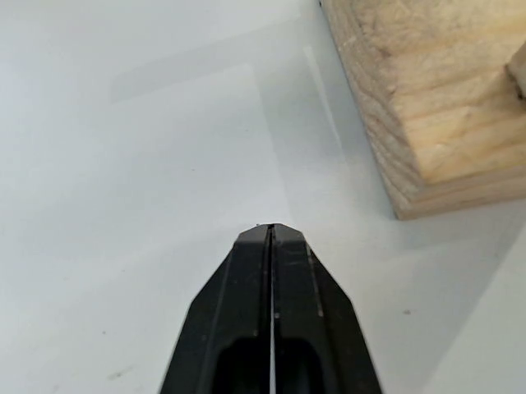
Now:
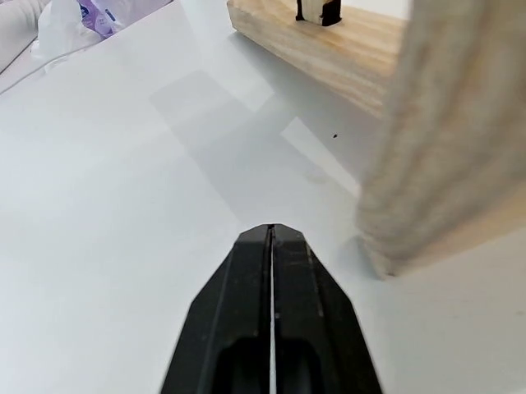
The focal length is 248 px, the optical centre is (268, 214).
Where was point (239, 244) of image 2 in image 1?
on the gripper
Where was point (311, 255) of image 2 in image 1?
on the gripper
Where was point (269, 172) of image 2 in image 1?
out of view
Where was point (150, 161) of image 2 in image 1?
out of view
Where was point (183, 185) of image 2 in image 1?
out of view
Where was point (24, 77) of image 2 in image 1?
out of view
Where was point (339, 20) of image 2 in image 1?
out of view
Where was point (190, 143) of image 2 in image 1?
out of view
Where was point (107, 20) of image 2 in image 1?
out of view
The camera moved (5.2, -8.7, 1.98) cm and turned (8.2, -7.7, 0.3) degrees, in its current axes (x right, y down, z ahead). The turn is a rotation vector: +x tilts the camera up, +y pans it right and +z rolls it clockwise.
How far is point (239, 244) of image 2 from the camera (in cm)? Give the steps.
Match in image 1: it moves with the camera, so can't triangulate
Depth ≈ 8.0 cm
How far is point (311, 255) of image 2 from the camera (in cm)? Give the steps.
Match in image 1: it moves with the camera, so can't triangulate
Depth ≈ 7.5 cm
